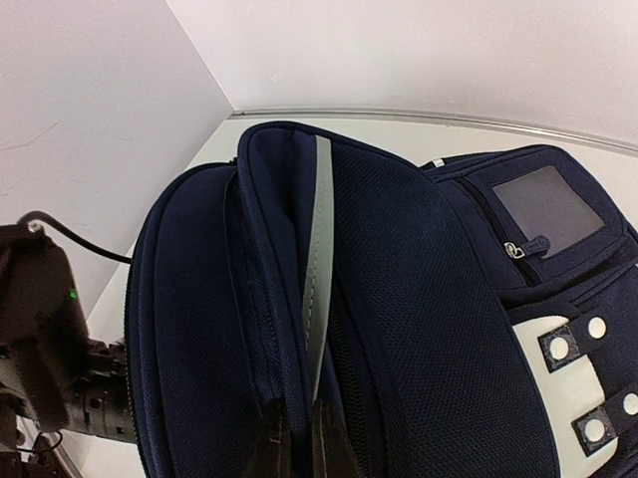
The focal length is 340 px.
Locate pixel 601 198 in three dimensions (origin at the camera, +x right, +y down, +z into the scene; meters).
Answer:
(0.336, -0.048, 0.298)

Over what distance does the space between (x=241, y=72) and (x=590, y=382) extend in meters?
0.739

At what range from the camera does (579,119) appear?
14.77 inches

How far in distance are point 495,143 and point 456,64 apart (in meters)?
0.129

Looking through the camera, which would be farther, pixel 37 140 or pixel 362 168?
pixel 37 140

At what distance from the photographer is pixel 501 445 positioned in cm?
13.1

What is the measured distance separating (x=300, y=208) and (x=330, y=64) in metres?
0.485

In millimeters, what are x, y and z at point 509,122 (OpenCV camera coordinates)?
(307, -181, 451)

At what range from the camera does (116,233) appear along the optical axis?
57.7 cm

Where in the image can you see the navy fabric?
(439, 299)

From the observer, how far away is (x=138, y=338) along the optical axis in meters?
0.090

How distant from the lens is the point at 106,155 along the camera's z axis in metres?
0.527

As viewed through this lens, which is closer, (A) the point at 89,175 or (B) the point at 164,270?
(B) the point at 164,270

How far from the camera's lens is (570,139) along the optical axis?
384 mm

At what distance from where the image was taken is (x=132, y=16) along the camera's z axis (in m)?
0.480

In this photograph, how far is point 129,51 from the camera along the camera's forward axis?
1.645 feet

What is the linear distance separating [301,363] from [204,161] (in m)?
0.622

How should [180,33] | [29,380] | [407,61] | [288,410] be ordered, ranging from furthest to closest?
[180,33], [407,61], [29,380], [288,410]
